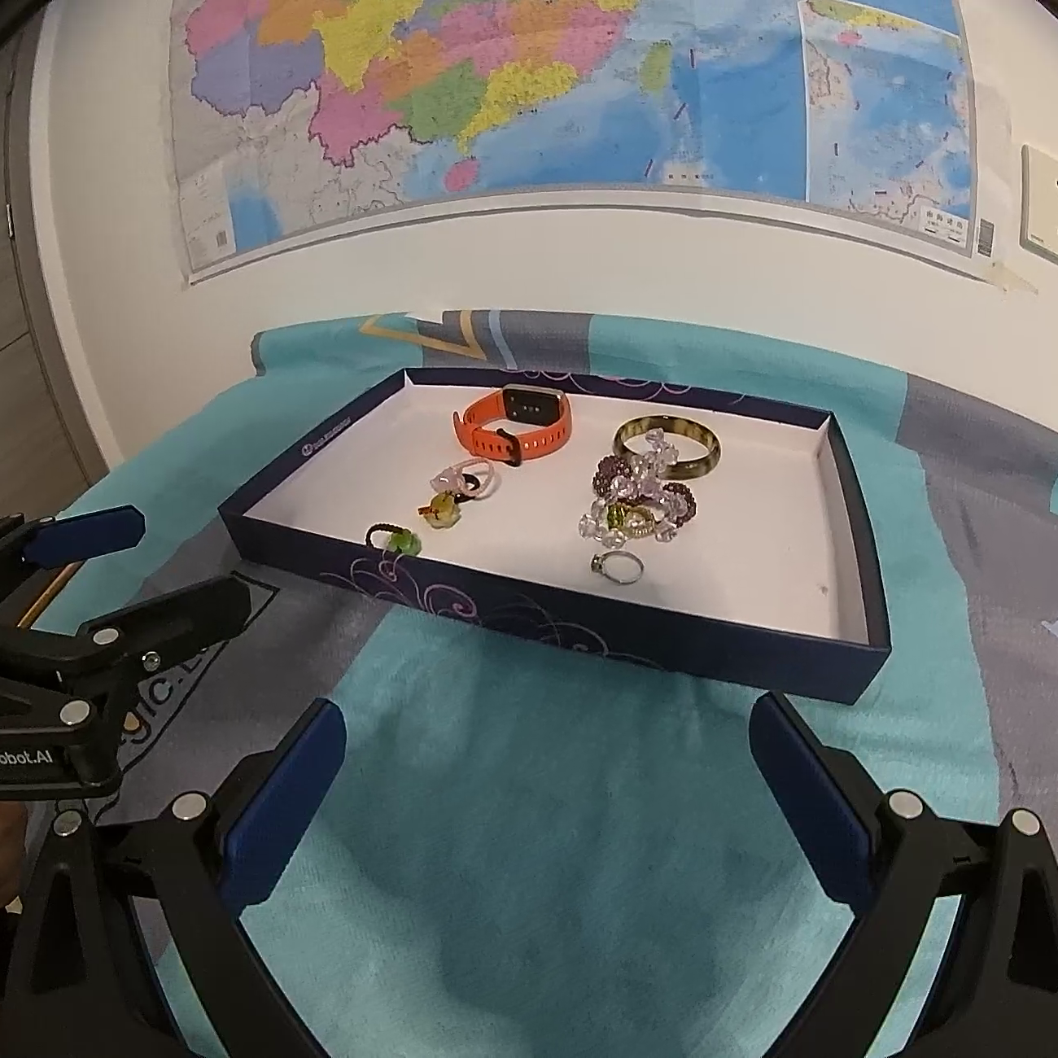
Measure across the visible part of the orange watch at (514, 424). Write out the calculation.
Actual size ~ 6.9 cm
Edges: (461, 444), (569, 404)
Size in pixels = sqrt((569 - 461)**2 + (444 - 404)**2) = 115 px
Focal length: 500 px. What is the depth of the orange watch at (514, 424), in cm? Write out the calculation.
Distance from the camera = focal length * actual size / size in pixels = 500 * 6.9 / 115 = 30.0 cm
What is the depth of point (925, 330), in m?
0.26
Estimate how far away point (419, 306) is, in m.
0.43
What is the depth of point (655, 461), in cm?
25.1
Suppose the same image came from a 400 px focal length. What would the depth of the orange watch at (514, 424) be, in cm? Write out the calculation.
Distance from the camera = focal length * actual size / size in pixels = 400 * 6.9 / 115 = 24.0 cm
